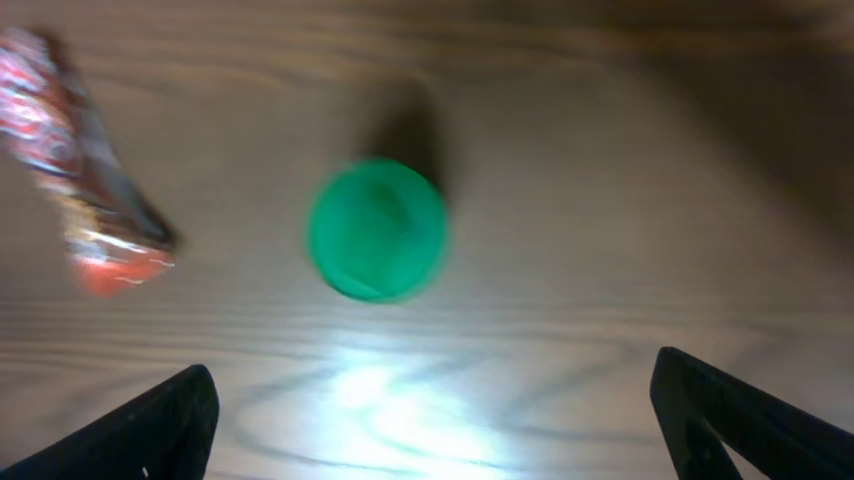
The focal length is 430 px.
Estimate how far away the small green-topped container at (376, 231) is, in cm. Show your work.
True size ~ 6.6 cm
Edges: (361, 301), (394, 160)
Size in the image = sqrt((394 - 361)**2 + (301 - 160)**2) = 145 px
Distance from the camera = focal length * true size / size in the image = 430 * 6.6 / 145 = 19.6 cm
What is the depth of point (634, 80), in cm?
26.9
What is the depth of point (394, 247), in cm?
19.1
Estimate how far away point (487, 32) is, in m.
0.270
